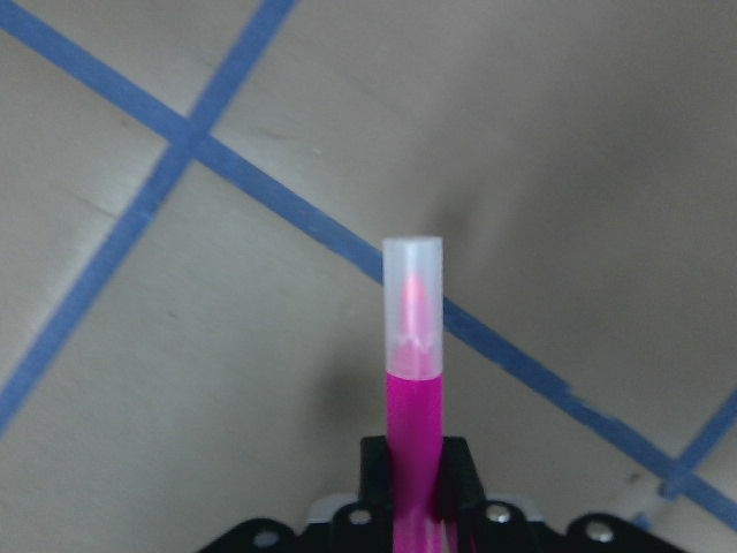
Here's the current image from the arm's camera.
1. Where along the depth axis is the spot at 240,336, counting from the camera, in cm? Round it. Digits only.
22
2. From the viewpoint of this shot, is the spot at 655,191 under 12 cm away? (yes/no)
no
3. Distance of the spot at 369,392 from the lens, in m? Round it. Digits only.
0.22
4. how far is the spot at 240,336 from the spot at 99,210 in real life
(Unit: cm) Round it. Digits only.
7
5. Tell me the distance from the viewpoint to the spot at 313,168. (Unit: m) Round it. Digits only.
0.21
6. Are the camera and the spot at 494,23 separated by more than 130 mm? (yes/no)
yes
